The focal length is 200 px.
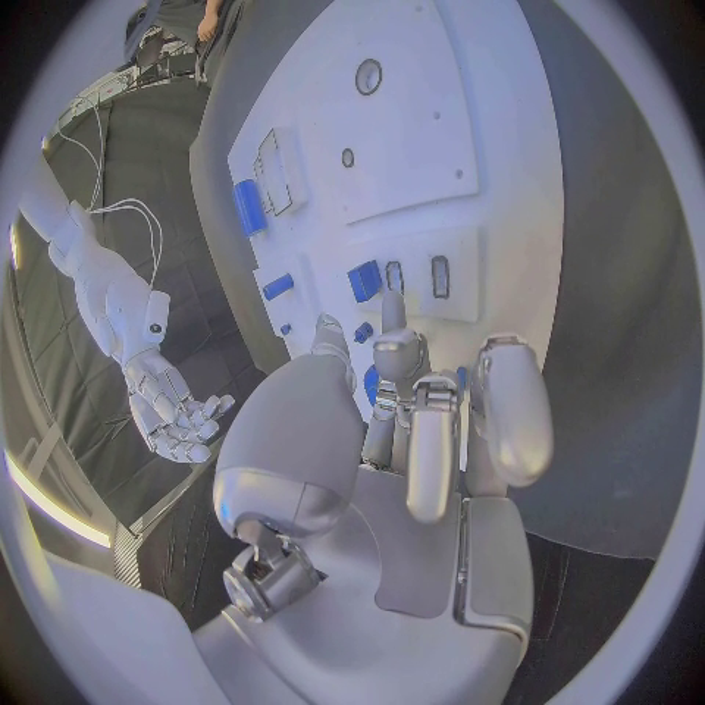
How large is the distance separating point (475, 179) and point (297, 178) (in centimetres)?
16.1

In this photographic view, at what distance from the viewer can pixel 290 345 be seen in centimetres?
37.0

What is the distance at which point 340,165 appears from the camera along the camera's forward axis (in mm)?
135

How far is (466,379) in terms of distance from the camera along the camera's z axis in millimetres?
153

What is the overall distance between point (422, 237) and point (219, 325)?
4.004 ft

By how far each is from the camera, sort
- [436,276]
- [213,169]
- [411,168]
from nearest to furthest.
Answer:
[411,168] < [436,276] < [213,169]

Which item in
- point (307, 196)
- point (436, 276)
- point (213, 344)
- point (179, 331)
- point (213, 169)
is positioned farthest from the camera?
point (213, 344)

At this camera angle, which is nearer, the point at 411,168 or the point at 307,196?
the point at 411,168

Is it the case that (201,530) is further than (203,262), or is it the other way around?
(203,262)

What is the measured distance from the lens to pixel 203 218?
1.506 feet

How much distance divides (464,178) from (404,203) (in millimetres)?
43

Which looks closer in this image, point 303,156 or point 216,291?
point 303,156

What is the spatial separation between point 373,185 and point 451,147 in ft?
0.197

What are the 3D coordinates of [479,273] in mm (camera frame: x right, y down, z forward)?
(80, -42, 111)

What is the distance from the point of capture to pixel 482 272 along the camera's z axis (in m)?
0.112

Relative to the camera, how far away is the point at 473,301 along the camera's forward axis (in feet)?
0.391

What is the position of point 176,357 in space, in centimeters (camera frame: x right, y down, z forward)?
(-93.7, 1.4, 80.3)

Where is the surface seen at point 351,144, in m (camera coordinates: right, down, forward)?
(-0.003, -0.127, 0.120)

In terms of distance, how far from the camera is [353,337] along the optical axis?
23.5 centimetres

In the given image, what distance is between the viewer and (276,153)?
0.152 m

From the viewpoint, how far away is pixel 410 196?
0.114 m

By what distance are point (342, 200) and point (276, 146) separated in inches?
3.50
